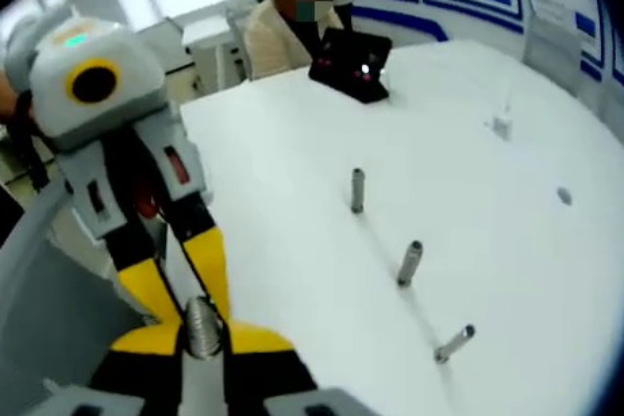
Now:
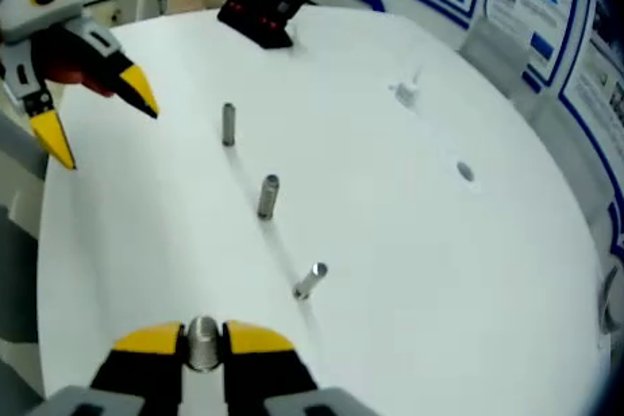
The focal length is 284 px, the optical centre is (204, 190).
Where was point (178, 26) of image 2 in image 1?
[272, 90]
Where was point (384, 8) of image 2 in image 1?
[446, 35]
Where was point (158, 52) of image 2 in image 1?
[261, 118]
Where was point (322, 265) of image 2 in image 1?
[470, 327]
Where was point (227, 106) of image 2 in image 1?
[356, 171]
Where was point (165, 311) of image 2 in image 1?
hidden
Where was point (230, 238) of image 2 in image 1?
[372, 311]
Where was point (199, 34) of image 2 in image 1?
[295, 96]
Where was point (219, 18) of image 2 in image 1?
[311, 77]
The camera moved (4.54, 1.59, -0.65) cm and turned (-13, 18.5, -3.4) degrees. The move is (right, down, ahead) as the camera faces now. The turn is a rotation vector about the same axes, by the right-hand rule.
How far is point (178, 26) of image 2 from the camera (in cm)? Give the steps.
Match in image 1: (272, 90)
Lens distortion: too large to triangulate
Estimated depth ≈ 60.8 cm
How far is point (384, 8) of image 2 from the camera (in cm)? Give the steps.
Match in image 1: (446, 35)
Lens distortion: too large to triangulate
Estimated depth ≈ 181.4 cm
